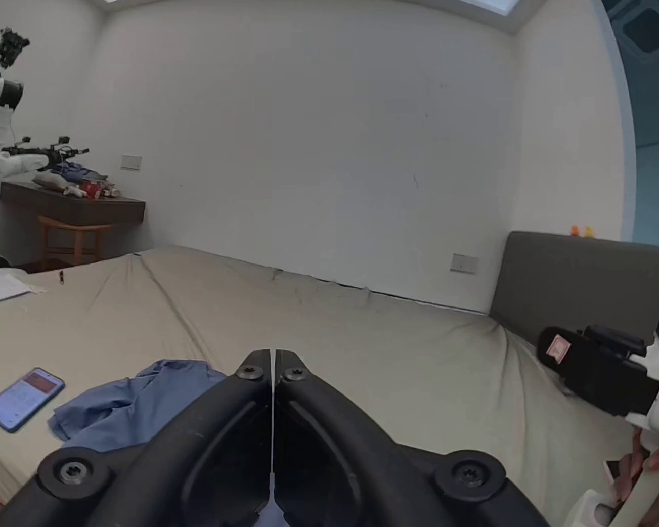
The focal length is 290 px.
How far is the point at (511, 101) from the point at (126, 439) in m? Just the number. 2.26
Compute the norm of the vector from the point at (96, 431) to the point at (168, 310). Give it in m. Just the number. 0.55
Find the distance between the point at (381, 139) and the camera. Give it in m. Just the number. 1.51
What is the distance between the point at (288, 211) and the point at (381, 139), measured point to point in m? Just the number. 0.67
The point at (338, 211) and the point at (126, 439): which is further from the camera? point at (338, 211)
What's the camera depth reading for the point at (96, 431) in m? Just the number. 0.27
